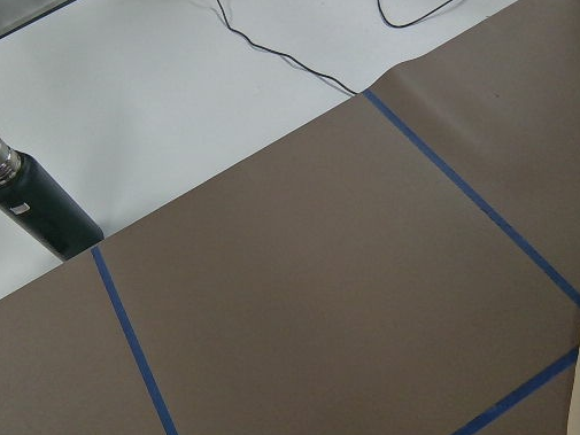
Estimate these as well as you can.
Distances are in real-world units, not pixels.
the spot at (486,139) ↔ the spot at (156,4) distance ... 0.74 m
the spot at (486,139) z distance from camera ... 0.63 m
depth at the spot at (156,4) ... 1.07 m
